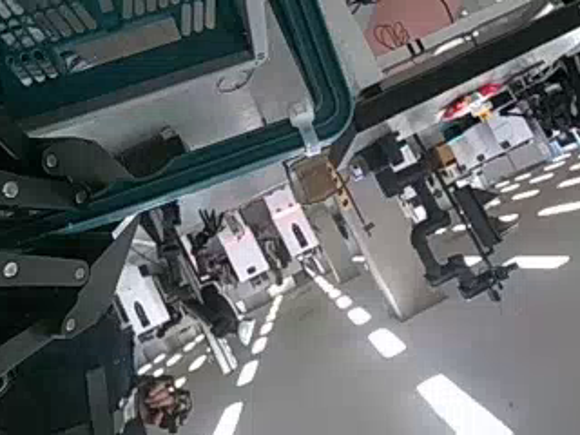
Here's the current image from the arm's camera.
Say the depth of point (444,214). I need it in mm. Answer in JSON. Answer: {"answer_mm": 1717}
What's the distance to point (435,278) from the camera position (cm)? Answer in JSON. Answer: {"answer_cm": 166.6}
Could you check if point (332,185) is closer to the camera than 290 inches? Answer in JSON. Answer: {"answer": true}
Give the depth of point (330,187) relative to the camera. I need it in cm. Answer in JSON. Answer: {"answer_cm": 305.3}
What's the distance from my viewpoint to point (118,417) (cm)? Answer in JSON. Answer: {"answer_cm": 89.2}
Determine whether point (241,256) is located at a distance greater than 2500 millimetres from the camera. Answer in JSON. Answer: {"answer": true}
